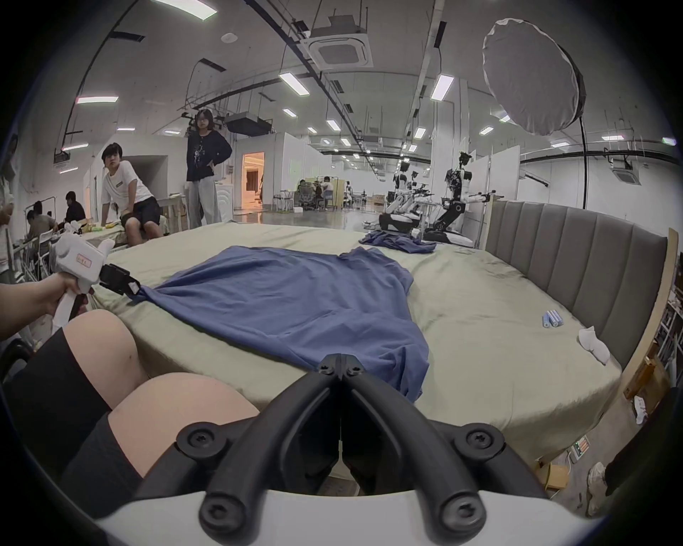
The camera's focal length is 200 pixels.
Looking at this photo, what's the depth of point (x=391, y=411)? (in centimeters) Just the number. 6.5
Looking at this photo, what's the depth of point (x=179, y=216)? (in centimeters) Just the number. 270.3
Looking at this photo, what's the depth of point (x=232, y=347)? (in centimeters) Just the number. 25.5
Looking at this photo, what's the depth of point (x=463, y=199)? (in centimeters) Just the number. 220.3
